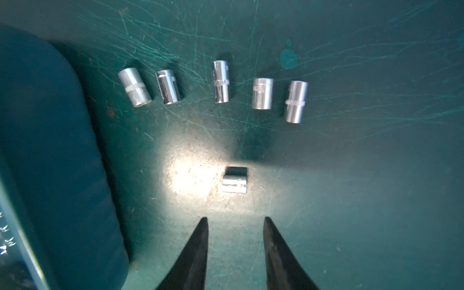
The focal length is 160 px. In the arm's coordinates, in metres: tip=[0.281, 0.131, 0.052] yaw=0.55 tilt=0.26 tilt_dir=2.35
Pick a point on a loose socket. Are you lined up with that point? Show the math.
Loose socket: pixel (235, 184)
Where the gripper would land: (235, 193)
Offset right in the image: about 0.001 m
Offset up in the image: about 0.013 m
Image right, in the arm's axes = (cos(yaw), sin(yaw)) = (cos(0.55), sin(0.55)) = (0.853, 0.523)
Image up, in the arm's axes = (-sin(yaw), cos(yaw)) = (-0.523, 0.853)
Move = offset right * image right + offset up * image up = 0.001 * (0.853, 0.523) + 0.013 * (-0.523, 0.853) = (-0.006, 0.012) m
Goal = tip + move = (0.281, 0.131) + (-0.006, 0.012) = (0.275, 0.143) m
Length of the move = sqrt((-0.006)^2 + 0.012^2) = 0.013 m
Lined up (within 0.02 m)? 0.013 < 0.02, so yes
